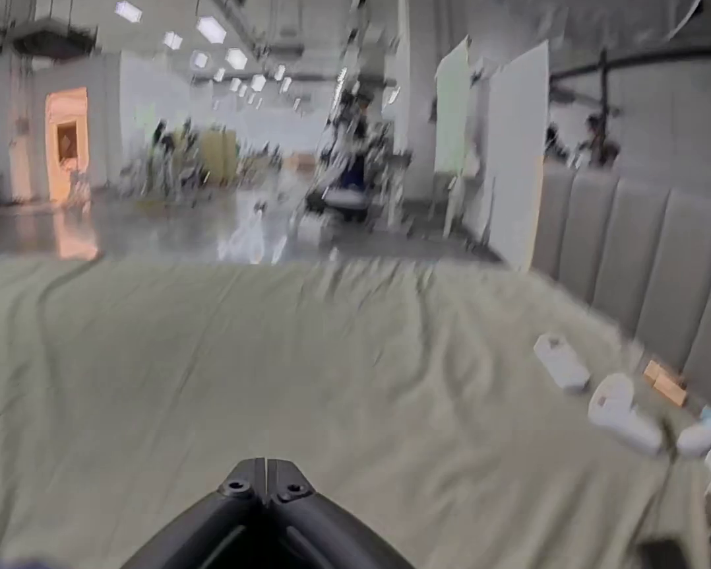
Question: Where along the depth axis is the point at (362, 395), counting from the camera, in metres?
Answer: 0.469 m

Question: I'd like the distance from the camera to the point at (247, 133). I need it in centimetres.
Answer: 692.7 cm

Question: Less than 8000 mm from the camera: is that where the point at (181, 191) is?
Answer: Yes

